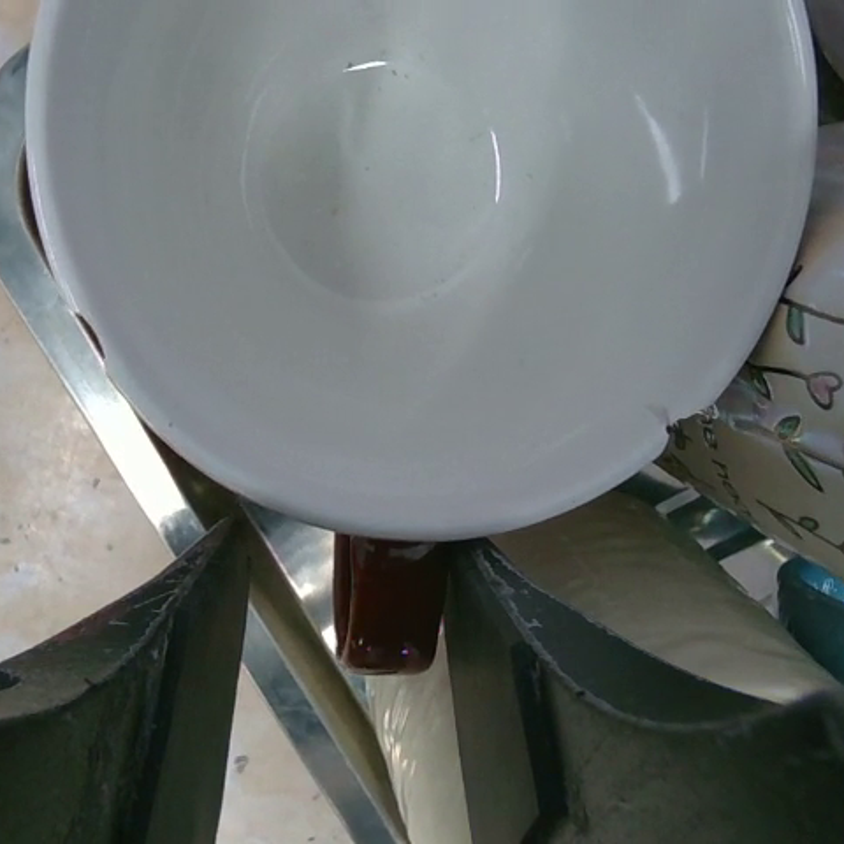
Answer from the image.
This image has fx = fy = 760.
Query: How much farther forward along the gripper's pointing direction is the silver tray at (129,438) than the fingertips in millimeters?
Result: 42 millimeters
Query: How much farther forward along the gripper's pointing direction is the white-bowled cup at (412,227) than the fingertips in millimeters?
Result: 44 millimeters
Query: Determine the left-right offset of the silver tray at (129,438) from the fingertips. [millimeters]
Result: left: 56 millimeters
